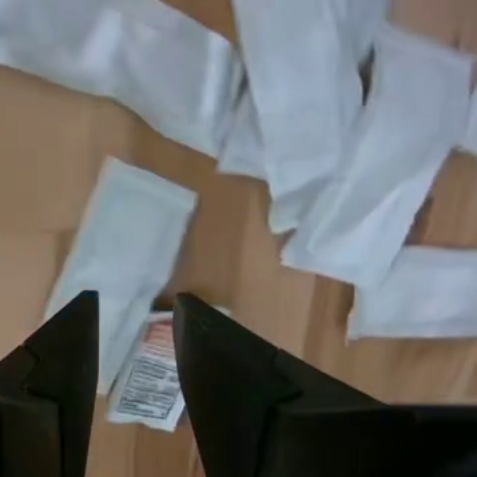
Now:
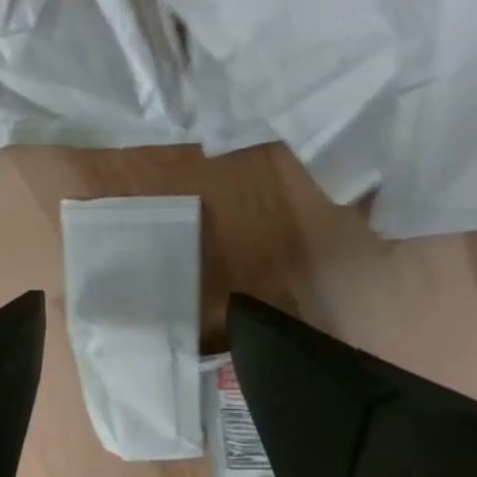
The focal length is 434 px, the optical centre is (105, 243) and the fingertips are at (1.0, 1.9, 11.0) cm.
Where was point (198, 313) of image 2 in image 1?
[166, 276]
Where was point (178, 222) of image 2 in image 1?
[177, 205]
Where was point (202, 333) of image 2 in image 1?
[161, 293]
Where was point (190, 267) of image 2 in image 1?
[174, 240]
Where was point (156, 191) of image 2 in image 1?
[174, 179]
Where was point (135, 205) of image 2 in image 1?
[157, 182]
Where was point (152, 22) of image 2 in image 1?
[232, 71]
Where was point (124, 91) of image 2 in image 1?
[193, 103]
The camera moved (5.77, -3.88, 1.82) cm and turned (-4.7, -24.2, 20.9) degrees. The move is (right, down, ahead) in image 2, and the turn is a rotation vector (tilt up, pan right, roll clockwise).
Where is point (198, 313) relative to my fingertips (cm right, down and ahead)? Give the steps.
In image 1: (166, 276)
Lens distortion: small
With the camera's turn undone = (166, 276) rotated by (4.7, 24.2, -20.9) degrees = (376, 178)
Disparity in x = 376 - 198 = 178 px
Pixels from centre = 376 - 105 = 271 px
Depth = (focal length * move right - pixels from centre * move ahead) / disparity = (434 * 5.77 - 271 * 1.82) / 178 = (2504.18 - 493.22) / 178 = 2010.96 / 178 = 11.3 cm
Right of the camera = (x - centre x) * depth / focal length = (198 - 105) * 11.3 / 434 = 2.4 cm
Down from the camera = (y - centre y) * depth / focal length = (313 - 243) * 11.3 / 434 = 1.8 cm
From the fingertips = (right, down, depth) - fingertips = (2.4, 1.8, 11.3) - (1.0, 1.9, 11.0) = (1.4, -0.1, 0.3) cm
Between the fingers? yes
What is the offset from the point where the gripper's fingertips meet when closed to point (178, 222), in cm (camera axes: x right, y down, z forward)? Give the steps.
In image 1: (177, 205)
Lens distortion: small
With the camera's turn undone = (177, 205) rotated by (4.7, 24.2, -20.9) degrees = (360, 94)
Disparity in x = 360 - 178 = 182 px
Pixels from centre = 360 - 105 = 255 px
Depth = (focal length * move right - pixels from centre * move ahead) / disparity = (434 * 5.77 - 255 * 1.82) / 182 = (2504.18 - 464.1) / 182 = 2040.08 / 182 = 11.2 cm
Right of the camera = (x - centre x) * depth / focal length = (178 - 105) * 11.2 / 434 = 1.9 cm
Down from the camera = (y - centre y) * depth / focal length = (222 - 243) * 11.2 / 434 = -0.5 cm
From the fingertips = (right, down, depth) - fingertips = (1.9, -0.5, 11.2) - (1.0, 1.9, 11.0) = (0.9, -2.4, 0.2) cm
Between the fingers? no
